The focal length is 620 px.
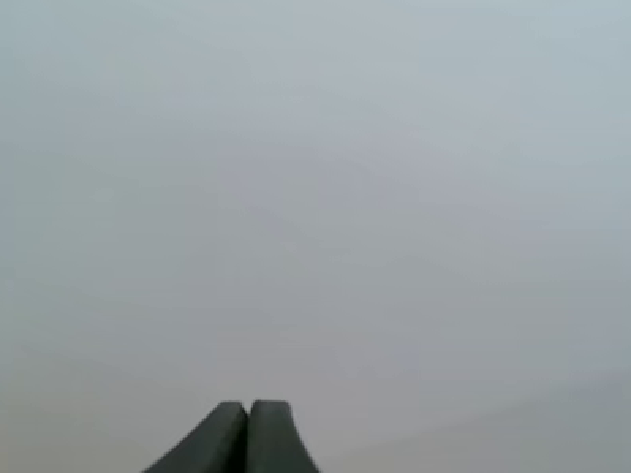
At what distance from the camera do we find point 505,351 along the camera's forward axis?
447 mm

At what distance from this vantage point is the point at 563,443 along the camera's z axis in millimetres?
462

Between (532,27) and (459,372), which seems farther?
(459,372)

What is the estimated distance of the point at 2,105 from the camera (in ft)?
1.54

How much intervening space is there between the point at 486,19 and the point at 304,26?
0.383 feet

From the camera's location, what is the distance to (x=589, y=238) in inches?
16.31

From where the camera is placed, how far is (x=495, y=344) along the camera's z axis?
0.45 meters

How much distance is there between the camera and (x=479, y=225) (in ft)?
1.39

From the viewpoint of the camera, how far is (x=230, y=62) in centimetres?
42.4

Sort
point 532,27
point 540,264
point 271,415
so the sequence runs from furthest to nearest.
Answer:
1. point 540,264
2. point 532,27
3. point 271,415

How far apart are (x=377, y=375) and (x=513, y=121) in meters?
0.21

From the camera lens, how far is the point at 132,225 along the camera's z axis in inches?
18.78

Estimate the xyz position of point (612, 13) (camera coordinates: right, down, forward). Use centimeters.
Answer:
(18.2, -13.6, 37.5)

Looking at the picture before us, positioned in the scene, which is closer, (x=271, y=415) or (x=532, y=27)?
(x=271, y=415)

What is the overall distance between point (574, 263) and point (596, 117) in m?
0.10

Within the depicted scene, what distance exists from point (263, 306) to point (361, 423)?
0.13m

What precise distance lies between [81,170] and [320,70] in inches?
7.88

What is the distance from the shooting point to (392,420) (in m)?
0.49

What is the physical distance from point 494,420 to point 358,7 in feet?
1.04

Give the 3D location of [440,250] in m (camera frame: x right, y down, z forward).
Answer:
(0.088, 0.010, 0.433)

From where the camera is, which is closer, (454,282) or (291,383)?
(454,282)

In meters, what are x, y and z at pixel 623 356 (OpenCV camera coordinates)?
(0.222, 0.087, 0.433)

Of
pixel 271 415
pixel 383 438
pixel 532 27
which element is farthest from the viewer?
pixel 383 438
